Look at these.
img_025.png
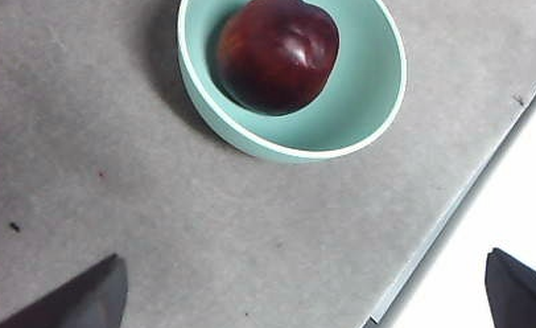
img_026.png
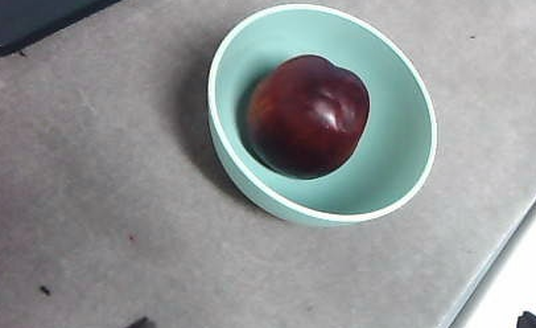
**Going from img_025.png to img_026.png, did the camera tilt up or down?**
up

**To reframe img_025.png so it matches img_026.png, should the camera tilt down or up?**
up

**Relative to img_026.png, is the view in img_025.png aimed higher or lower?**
lower

